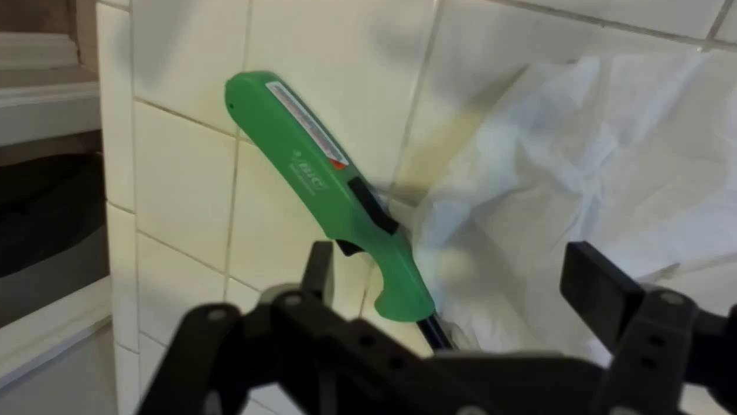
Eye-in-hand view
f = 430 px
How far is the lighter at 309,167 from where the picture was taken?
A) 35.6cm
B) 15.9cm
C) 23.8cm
C)
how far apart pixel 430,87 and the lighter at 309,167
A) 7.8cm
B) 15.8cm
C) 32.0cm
A)
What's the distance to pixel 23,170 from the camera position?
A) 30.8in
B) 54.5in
B)
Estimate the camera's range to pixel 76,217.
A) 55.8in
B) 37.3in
A)
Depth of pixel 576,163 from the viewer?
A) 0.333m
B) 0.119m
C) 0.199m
C)
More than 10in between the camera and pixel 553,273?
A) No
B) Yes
A)
